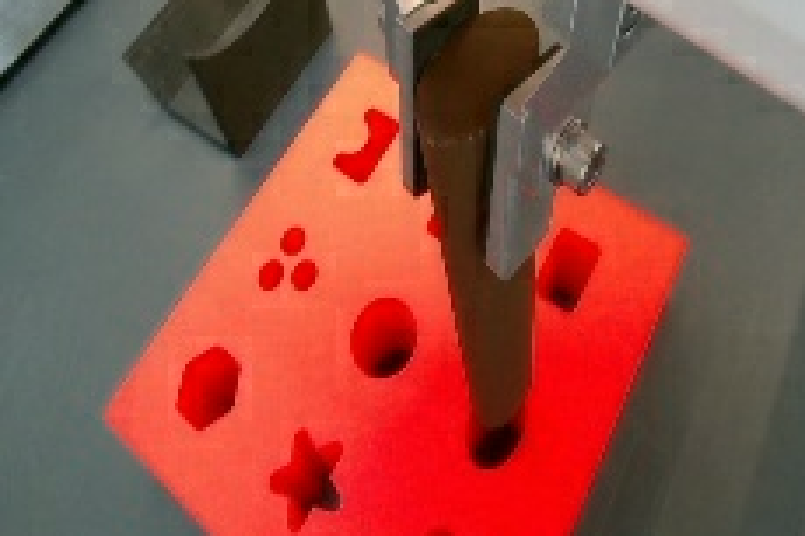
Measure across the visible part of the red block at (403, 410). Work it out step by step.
Actual size ≈ 22.7 cm
Opposite edges: (190, 291), (578, 508)
Size in pixels = √((578 - 190)² + (508 - 291)²) = 445 px
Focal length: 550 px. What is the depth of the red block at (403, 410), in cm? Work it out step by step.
Distance from the camera = focal length · actual size / size in pixels = 550 · 22.7 / 445 = 28.1 cm
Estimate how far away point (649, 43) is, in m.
0.409
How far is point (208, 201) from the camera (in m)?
0.400
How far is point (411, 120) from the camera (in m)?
0.138
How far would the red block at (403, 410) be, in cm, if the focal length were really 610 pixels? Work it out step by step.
Distance from the camera = focal length · actual size / size in pixels = 610 · 22.7 / 445 = 31.1 cm
